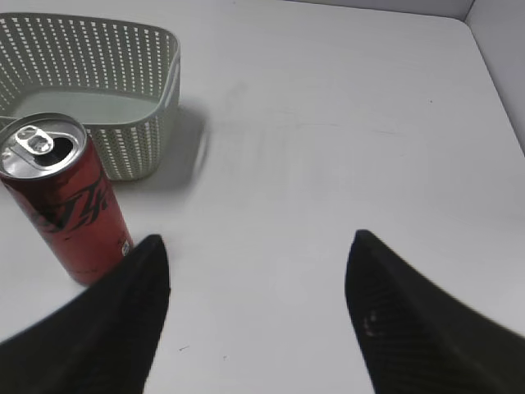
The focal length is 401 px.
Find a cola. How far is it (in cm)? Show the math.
Position in the image: (70, 206)
Endpoints: (29, 219), (102, 166)
Span in the image = sqrt((102 - 29)^2 + (219 - 166)^2) = 90 px
True span ≈ 5.5 cm
Distance from the camera = focal length * true span / span in the image = 401 * 5.5 / 90 = 24.5 cm
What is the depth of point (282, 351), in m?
0.29
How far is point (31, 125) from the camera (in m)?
0.25
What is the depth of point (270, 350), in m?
0.29
